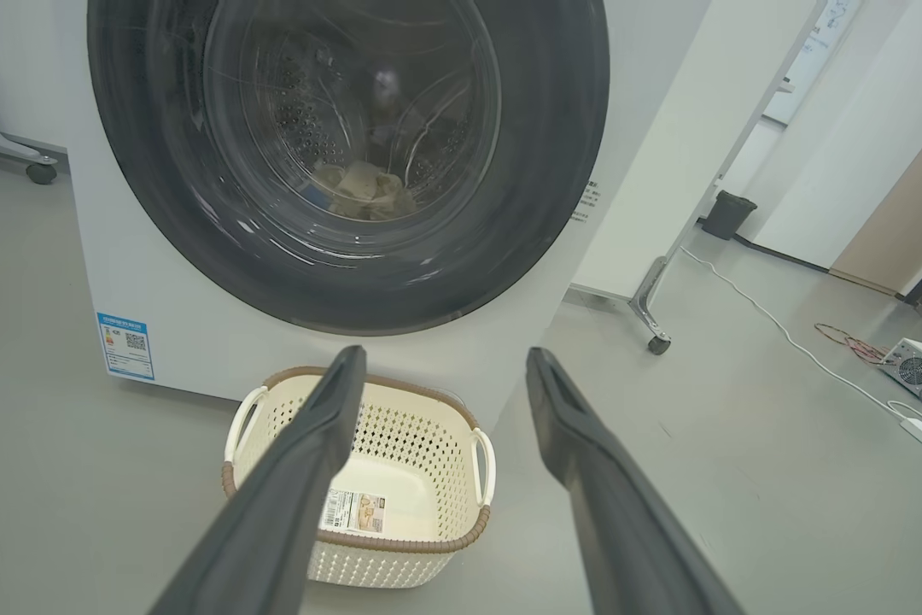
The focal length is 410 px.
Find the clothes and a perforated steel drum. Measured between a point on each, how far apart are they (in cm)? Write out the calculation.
Clothes: at (363, 190), depth ≈ 49.2 cm
Perforated steel drum: at (300, 127), depth ≈ 45.6 cm
Gap in the image plane ≈ 8.8 cm
Depth gap = 49.2 - 45.6 = 3.6 cm
Straight-line distance = sqrt(gap in the image plane^2 + depth gap^2) = sqrt(8.8^2 + 3.6^2) = 9.5 cm
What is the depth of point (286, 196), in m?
0.474
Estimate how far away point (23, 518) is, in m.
0.416
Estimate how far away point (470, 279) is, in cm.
44.7
